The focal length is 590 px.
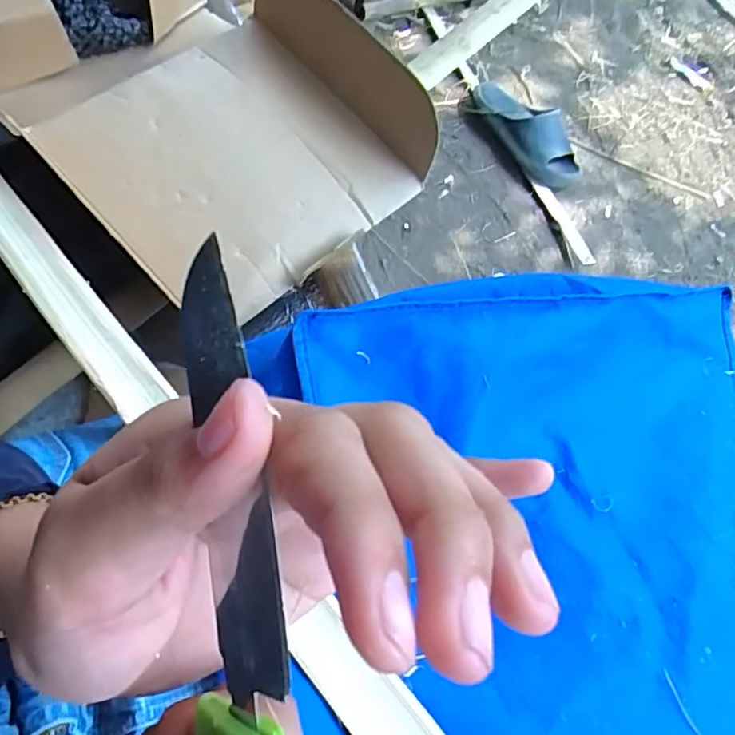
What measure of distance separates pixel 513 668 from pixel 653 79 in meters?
1.462

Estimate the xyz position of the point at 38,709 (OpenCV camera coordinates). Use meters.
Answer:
(-0.146, 0.152, 0.261)

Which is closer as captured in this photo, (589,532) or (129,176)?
(589,532)

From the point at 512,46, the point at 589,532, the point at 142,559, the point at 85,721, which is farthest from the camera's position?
the point at 512,46

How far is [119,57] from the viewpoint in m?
0.583

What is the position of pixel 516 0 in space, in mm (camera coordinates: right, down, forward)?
(156, -384, 615)

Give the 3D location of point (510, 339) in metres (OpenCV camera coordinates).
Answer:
(0.086, -0.017, 0.354)

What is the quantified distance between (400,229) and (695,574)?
915mm

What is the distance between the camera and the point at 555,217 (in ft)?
3.865

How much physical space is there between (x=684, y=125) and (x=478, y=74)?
47.5 cm

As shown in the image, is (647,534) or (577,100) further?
(577,100)

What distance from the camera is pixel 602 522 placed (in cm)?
36.1

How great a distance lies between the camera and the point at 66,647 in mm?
119

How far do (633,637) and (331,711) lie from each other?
16.8 centimetres

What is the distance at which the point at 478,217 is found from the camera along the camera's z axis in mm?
1186

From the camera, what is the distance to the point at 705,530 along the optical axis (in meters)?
0.367

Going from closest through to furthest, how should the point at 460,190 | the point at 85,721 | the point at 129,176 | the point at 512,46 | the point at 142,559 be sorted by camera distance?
the point at 142,559 → the point at 85,721 → the point at 129,176 → the point at 460,190 → the point at 512,46

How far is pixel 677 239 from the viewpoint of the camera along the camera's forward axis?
1216 millimetres

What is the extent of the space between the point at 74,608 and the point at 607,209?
4.269 feet

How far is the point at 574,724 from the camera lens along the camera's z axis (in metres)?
0.298

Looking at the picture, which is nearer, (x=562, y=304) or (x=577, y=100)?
(x=562, y=304)

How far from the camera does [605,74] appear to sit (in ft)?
4.432

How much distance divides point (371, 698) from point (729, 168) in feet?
4.607
